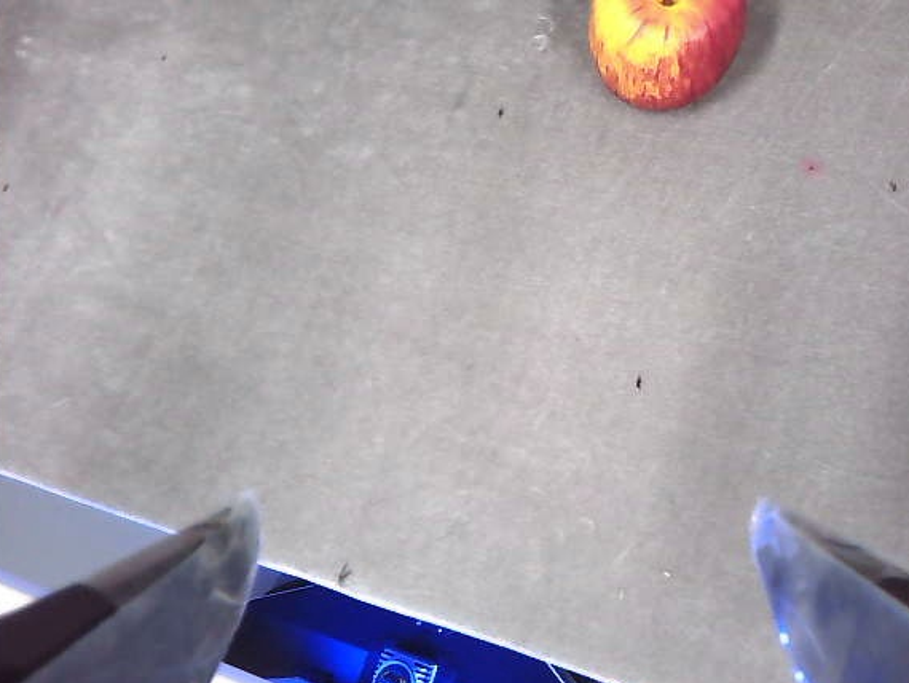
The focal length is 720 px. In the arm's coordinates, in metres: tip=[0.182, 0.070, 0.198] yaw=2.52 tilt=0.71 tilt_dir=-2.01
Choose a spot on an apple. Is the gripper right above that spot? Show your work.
Apple: pixel (664, 51)
Going straight down, the gripper lands at: (574, 578)
Gap right in the image ≈ 0.047 m
Gap up in the image ≈ 0.217 m
Image right, in the arm's axes = (cos(yaw), sin(yaw)) = (cos(2.52), sin(2.52)) = (-0.813, 0.582)
Image up, in the arm's axes = (-sin(yaw), cos(yaw)) = (-0.582, -0.813)
Move = gap right × image right + gap up × image up = 0.047 × (-0.813, 0.582) + 0.217 × (-0.582, -0.813) = (-0.165, -0.149) m
Goal = tip + move = (0.182, 0.070) + (-0.165, -0.149) = (0.017, -0.079) m
Distance to move = √((-0.165)² + (-0.149)²) = 0.222 m
Lined up (within 0.02 m)? 0.222 ≥ 0.02, so no
